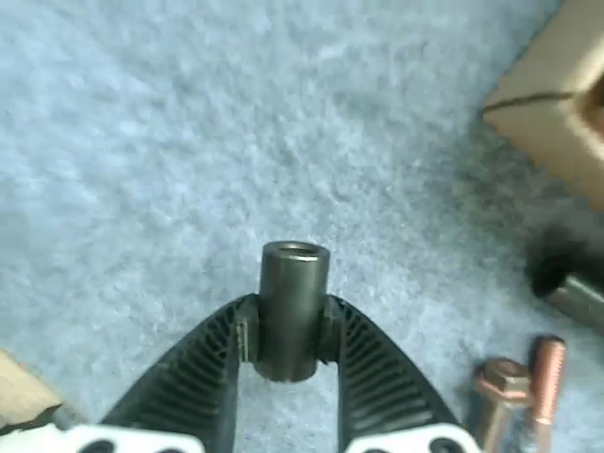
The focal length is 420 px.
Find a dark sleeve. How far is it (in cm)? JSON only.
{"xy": [293, 302], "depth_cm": 10.8}
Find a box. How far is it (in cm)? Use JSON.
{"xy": [552, 109], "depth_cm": 9.1}
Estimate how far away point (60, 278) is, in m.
0.156
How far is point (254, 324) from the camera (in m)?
0.111
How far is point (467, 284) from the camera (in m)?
0.150
